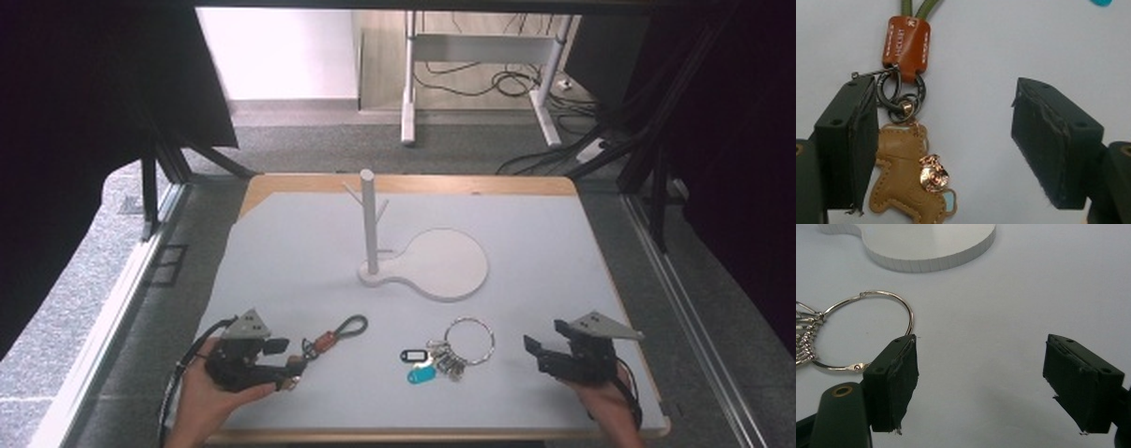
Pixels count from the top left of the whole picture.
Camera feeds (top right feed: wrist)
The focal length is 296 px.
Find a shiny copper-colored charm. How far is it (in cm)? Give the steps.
Pixel: (932, 177)
Edge pixels: (934, 155), (934, 192)
Size in pixels = 192 - 155 = 37 px
True size ≈ 1.8 cm
Depth = focal length · true size / size in pixels = 296 · 1.8 / 37 = 14.4 cm
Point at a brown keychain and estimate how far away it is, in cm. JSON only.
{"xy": [912, 166], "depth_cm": 14.9}
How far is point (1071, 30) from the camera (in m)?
0.210
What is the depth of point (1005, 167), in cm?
16.3
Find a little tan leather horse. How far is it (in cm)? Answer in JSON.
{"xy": [914, 189], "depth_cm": 14.5}
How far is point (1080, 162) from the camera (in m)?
0.078
